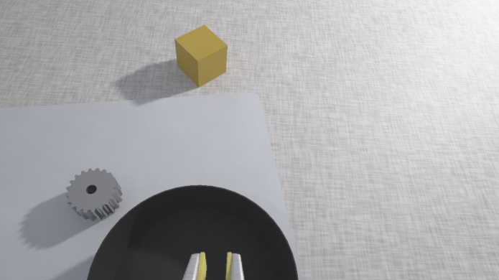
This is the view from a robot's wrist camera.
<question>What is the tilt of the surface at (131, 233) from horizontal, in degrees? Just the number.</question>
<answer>75</answer>
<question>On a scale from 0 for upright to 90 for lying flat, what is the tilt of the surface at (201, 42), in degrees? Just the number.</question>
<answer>90</answer>
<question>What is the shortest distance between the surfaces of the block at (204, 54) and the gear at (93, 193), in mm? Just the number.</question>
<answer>140</answer>
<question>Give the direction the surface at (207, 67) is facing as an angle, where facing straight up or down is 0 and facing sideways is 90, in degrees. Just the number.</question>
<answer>90</answer>
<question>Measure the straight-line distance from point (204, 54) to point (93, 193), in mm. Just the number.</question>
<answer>176</answer>
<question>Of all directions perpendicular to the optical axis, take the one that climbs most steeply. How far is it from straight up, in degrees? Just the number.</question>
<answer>57</answer>
